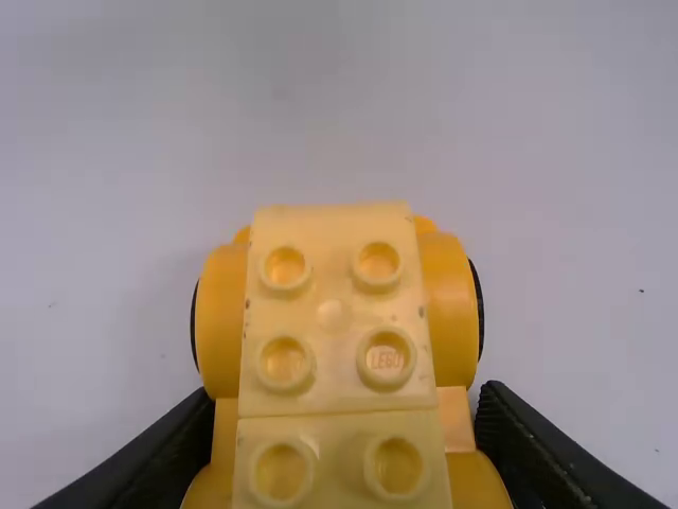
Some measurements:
how far is it the surface at column 568, row 441 to the surface at column 55, row 437
Answer:
11.2 cm
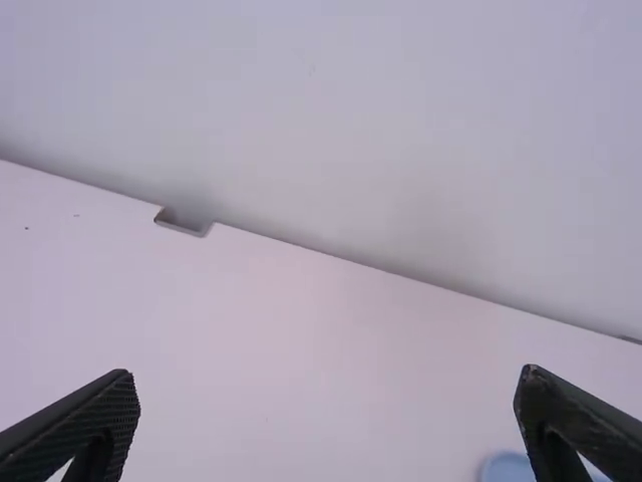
how far is it the surface at column 20, row 382 to the surface at column 387, row 22
Answer:
41.2 cm
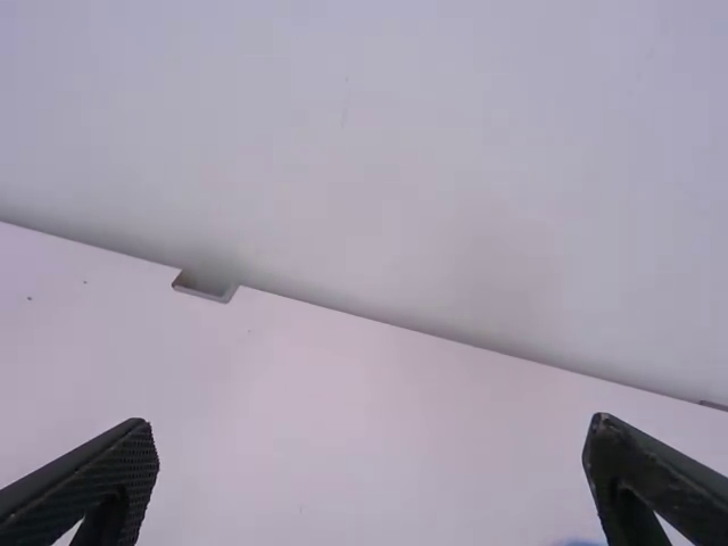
how far is it the surface at column 233, row 72 to the surface at column 344, row 85
Answer:
9.2 cm
